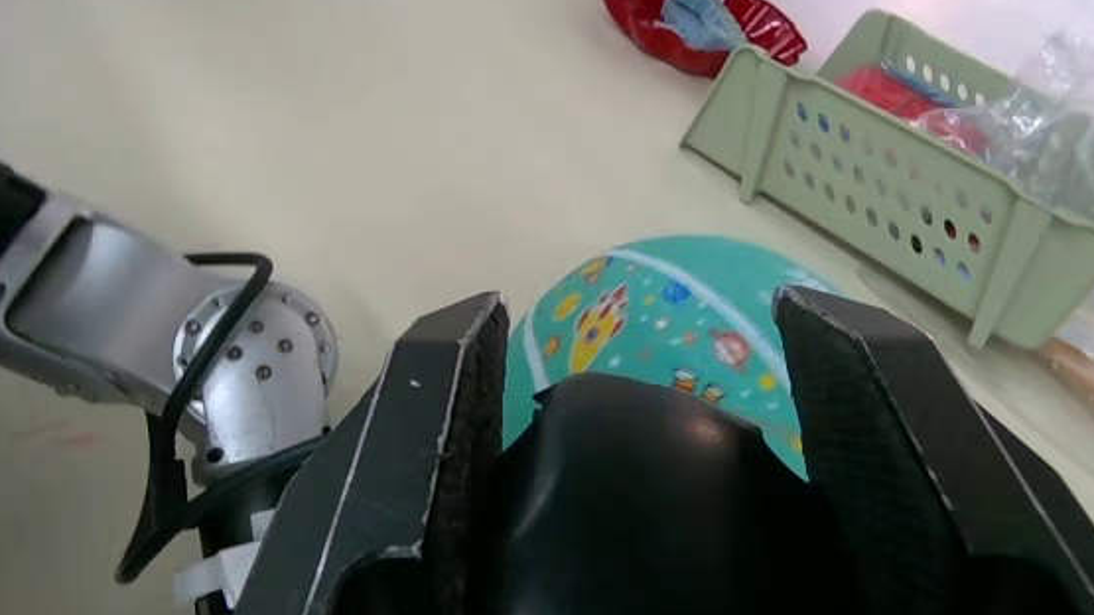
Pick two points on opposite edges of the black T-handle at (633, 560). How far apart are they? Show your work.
Actual size: about 3.6 cm
Opposite edges: (478, 560), (848, 560)
Apparent size = 848 - 478 = 370 px
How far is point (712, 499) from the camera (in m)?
0.07
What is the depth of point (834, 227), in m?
0.58
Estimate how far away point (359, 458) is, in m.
0.06
